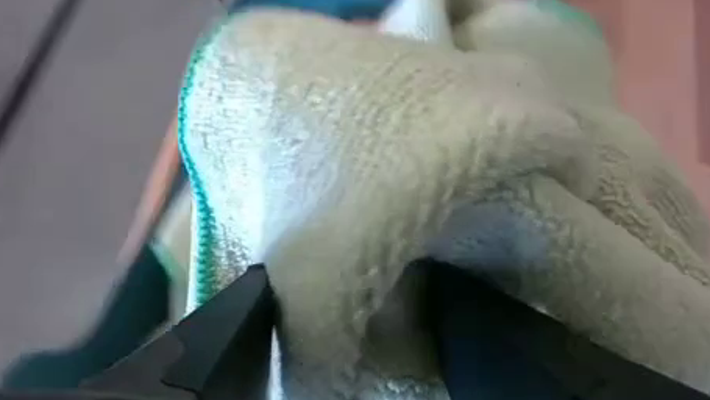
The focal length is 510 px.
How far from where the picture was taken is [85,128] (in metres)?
1.394

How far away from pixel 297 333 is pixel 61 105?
1.633m

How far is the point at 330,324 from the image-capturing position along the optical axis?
8.2 cm

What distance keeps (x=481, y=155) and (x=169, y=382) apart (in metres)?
0.055

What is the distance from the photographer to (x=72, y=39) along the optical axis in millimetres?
1527

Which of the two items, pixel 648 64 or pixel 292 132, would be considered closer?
pixel 292 132

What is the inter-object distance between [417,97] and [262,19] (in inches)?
1.51

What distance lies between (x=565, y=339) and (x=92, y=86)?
5.385 ft

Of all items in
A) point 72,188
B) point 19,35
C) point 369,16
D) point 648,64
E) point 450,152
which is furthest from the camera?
point 19,35

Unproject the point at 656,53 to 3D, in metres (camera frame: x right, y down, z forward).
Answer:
(0.211, -0.103, 0.375)

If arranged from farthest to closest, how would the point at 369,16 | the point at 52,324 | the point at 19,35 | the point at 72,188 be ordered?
1. the point at 19,35
2. the point at 72,188
3. the point at 52,324
4. the point at 369,16

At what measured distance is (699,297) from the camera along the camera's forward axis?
9.0 centimetres

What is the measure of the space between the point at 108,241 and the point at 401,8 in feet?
4.130

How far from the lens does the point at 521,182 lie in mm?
85

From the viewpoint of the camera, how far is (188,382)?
0.059 metres

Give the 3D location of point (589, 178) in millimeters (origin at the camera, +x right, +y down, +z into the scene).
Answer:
(43, -4, 97)

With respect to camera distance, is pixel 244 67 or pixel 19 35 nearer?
pixel 244 67

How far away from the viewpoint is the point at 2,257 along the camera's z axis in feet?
4.137

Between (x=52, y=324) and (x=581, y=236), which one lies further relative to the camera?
(x=52, y=324)

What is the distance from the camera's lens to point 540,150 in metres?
0.085

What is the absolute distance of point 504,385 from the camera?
0.078m

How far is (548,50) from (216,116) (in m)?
0.120

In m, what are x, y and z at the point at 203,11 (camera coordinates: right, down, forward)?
(-0.471, -0.585, 1.527)
